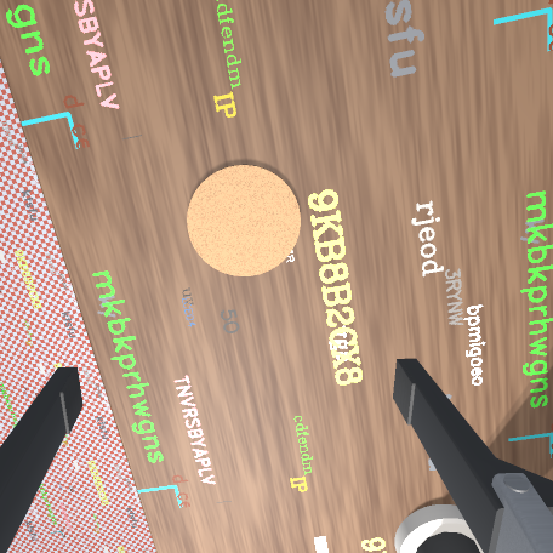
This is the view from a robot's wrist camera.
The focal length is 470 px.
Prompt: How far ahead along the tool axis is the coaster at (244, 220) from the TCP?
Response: Still 245 mm.

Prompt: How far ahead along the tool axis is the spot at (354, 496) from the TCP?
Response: Still 235 mm.

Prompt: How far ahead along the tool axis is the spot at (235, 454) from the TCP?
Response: Still 242 mm.

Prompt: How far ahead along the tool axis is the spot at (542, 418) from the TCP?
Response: Still 231 mm.

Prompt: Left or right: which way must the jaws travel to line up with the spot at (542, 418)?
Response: Confirmed: right.

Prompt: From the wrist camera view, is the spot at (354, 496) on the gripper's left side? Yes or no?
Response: No.

